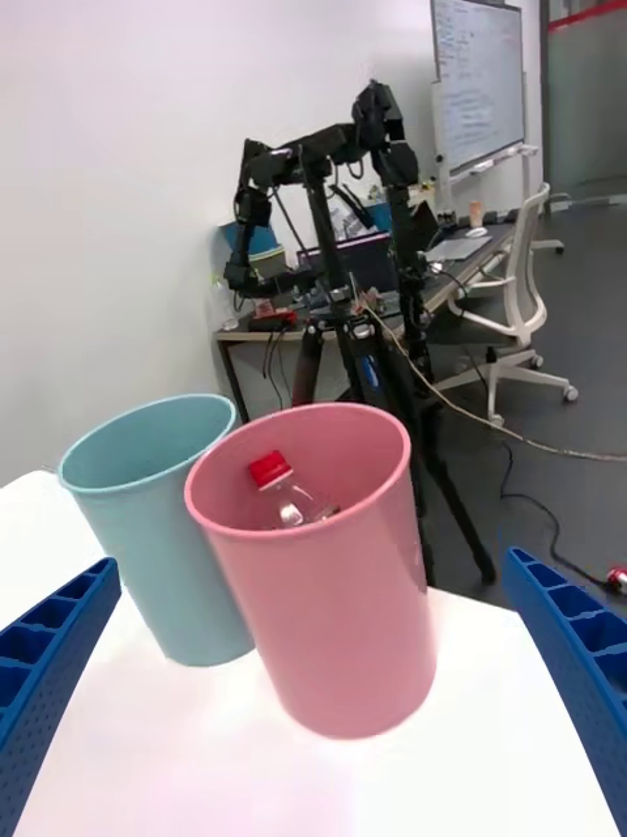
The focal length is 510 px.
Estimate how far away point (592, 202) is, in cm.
576.2
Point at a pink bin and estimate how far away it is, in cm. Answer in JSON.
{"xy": [345, 623], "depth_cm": 33.9}
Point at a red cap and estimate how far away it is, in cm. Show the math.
Pixel: (273, 466)
Edges: (252, 477), (284, 460)
Span in the image = √((284 − 252)² + (477 − 460)²) = 36 px
Real span ≈ 3.0 cm
Distance from the camera = focal length × real span ÷ span in the image = 510 × 3.0 ÷ 36 = 42.5 cm
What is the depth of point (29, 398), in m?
1.469
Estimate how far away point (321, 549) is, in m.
0.306
